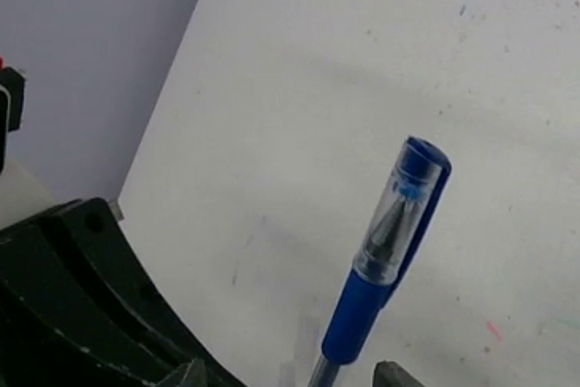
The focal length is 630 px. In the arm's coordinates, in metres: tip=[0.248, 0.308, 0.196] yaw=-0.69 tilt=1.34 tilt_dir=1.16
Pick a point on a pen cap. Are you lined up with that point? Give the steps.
Pen cap: pixel (396, 214)
Going straight down, the gripper lands at: (334, 358)
Gap right in the image ≈ 0.032 m
Gap up in the image ≈ 0.025 m
Image right, in the arm's axes = (cos(yaw), sin(yaw)) = (cos(-0.69), sin(-0.69)) = (0.771, -0.637)
Image up, in the arm's axes = (-sin(yaw), cos(yaw)) = (0.637, 0.771)
Move = gap right · image right + gap up · image up = 0.032 · (0.771, -0.637) + 0.025 · (0.637, 0.771) = (0.041, -0.001) m
Goal = tip + move = (0.248, 0.308) + (0.041, -0.001) = (0.289, 0.307) m
Distance to move = √(0.041² + (-0.001)²) = 0.041 m
Lined up (within 0.02 m)? 0.041 ≥ 0.02, so no
